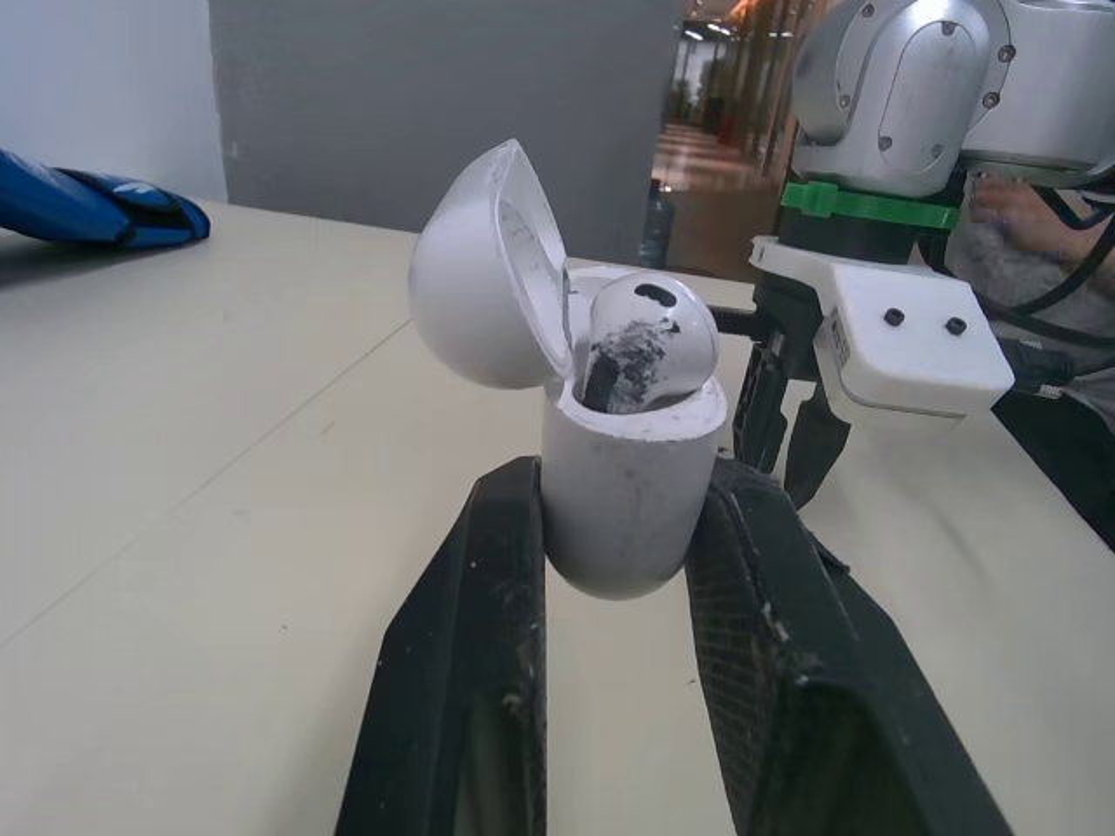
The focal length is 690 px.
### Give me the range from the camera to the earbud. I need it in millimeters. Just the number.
73

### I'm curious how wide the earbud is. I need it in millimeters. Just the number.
13

